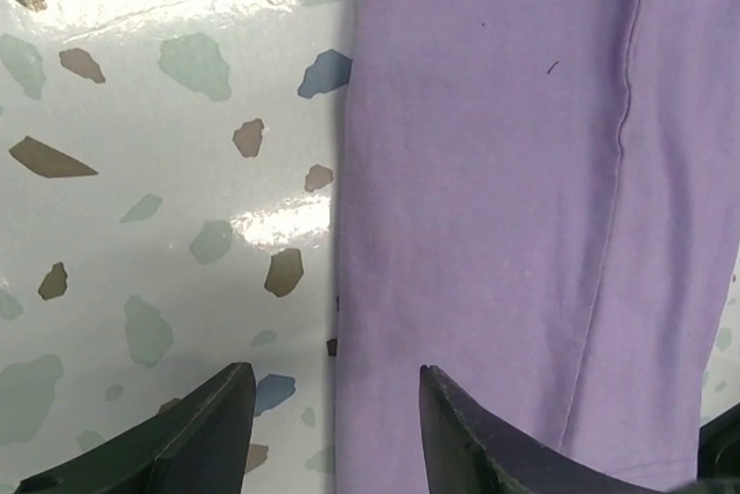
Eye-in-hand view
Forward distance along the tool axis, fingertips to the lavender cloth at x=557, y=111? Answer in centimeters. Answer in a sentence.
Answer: It's 10.4 cm.
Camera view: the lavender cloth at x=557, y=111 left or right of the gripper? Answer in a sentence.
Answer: The answer is right.
